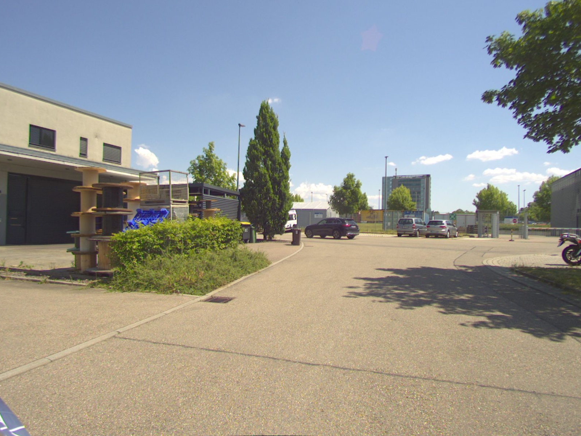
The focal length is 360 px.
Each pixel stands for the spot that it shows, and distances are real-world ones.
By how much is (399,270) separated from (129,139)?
82.4 ft

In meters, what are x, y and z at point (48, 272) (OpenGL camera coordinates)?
(-6.88, -1.51, -10.01)

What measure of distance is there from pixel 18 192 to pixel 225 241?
17572 mm

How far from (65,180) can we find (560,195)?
68151 millimetres

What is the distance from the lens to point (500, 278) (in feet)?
30.4

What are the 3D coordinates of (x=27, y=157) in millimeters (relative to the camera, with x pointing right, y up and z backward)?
(-13964, 3132, -18672)

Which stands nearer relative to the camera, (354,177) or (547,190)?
(354,177)

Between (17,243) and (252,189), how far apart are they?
14.6 meters

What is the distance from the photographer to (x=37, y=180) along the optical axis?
22227 millimetres

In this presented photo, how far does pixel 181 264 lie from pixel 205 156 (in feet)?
76.9

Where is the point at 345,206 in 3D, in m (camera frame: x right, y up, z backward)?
(5.41, 1.07, -36.34)

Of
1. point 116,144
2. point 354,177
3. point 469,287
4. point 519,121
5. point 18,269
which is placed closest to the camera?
point 469,287

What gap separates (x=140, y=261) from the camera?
8297 millimetres

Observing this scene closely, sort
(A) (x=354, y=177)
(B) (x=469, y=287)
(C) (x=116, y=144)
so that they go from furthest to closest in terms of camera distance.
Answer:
(A) (x=354, y=177)
(C) (x=116, y=144)
(B) (x=469, y=287)

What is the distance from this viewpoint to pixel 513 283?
8.63 metres

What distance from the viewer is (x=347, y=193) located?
120ft

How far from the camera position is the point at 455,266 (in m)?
11.7

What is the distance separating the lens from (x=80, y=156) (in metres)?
24.7

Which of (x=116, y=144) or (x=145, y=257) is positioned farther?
(x=116, y=144)

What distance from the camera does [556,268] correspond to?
10401 millimetres

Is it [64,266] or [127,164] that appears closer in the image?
[64,266]

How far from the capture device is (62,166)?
20.5 m

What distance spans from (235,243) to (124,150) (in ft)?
67.2
